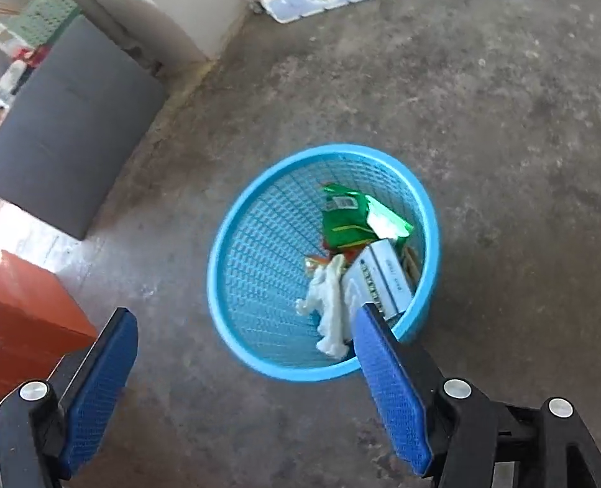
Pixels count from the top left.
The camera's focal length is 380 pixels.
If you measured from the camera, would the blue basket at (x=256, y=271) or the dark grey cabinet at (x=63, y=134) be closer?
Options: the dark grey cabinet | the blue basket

the blue basket

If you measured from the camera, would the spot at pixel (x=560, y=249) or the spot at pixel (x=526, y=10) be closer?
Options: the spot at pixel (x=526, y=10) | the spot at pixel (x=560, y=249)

the spot at pixel (x=560, y=249)

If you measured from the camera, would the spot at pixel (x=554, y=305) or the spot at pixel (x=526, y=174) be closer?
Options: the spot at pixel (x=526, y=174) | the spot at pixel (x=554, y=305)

the spot at pixel (x=554, y=305)

